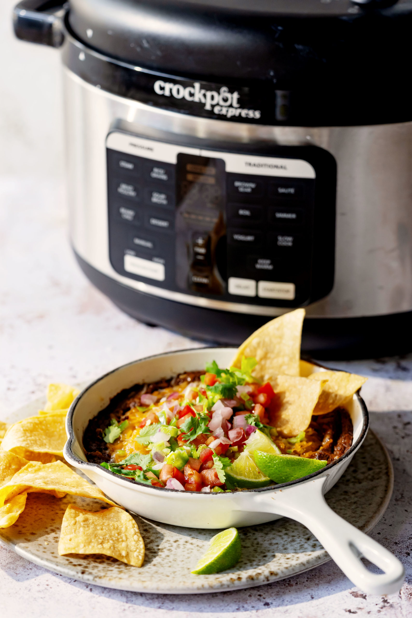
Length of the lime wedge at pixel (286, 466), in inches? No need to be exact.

2 in or so.

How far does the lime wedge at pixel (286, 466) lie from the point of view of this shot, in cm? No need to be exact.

It's roughly 76 cm from the lens.

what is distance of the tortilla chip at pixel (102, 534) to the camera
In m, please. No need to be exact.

Approximately 0.76 m.

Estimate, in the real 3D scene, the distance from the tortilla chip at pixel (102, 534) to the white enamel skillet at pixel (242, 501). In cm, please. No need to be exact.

roughly 10 cm

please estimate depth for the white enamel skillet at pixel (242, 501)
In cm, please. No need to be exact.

Maybe 74 cm.

